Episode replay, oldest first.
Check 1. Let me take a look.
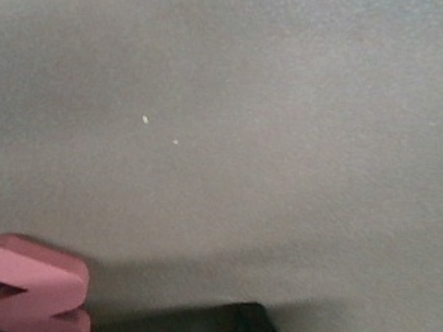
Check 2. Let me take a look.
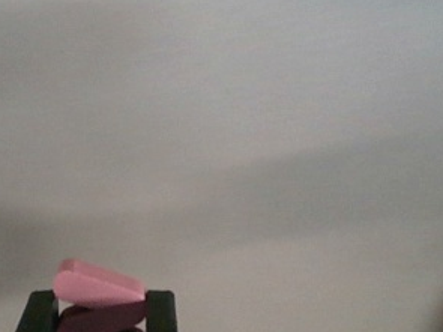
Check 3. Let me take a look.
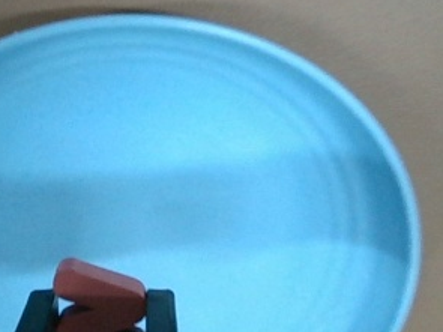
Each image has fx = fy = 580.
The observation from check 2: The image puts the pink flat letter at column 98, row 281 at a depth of 14.1 centimetres.
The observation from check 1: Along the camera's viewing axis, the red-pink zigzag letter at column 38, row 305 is 14.0 centimetres out.
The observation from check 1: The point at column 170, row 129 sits 13.6 centimetres from the camera.
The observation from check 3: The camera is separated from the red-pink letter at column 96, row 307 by 14.4 centimetres.
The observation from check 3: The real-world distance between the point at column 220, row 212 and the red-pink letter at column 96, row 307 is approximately 7.6 centimetres.
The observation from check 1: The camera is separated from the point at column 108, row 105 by 13.3 centimetres.
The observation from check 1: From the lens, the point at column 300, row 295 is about 15.4 centimetres away.
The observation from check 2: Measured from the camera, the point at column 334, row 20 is 22.5 centimetres away.
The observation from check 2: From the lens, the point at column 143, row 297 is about 14.6 centimetres away.
